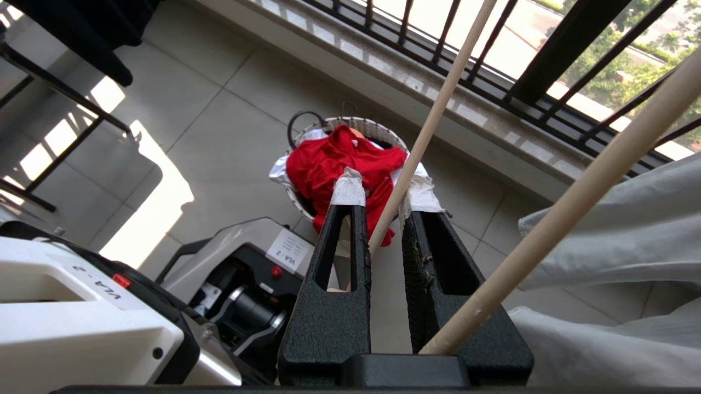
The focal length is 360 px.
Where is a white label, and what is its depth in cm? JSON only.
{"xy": [288, 250], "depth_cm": 102.9}
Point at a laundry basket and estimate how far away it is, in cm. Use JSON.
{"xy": [371, 129], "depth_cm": 106.8}
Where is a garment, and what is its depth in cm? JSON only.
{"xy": [320, 159], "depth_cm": 97.3}
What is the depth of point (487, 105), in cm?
110.7
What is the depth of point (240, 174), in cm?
135.7
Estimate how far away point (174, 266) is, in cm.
106.2
